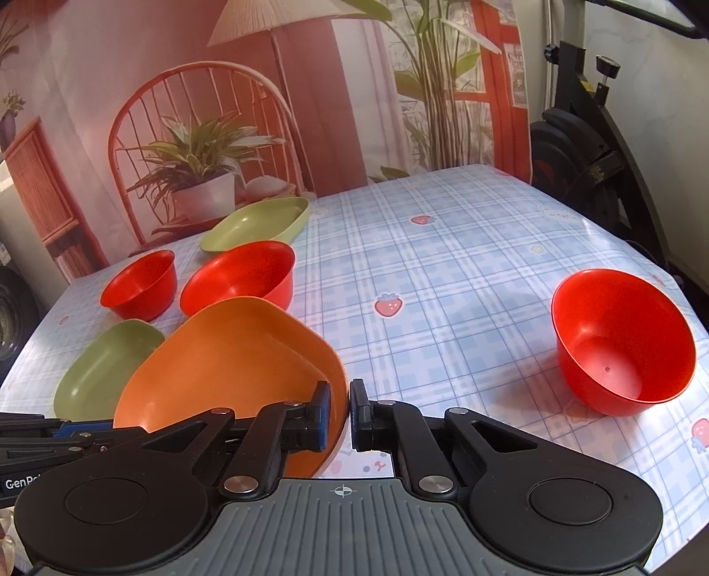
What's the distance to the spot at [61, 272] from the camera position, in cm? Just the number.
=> 67.1
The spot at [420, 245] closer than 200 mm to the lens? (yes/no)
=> No.
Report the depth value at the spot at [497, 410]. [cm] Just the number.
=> 19.1
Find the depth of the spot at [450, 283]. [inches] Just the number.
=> 11.6
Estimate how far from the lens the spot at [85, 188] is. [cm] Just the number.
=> 55.3
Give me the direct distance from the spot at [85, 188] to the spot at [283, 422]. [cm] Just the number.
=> 78.8
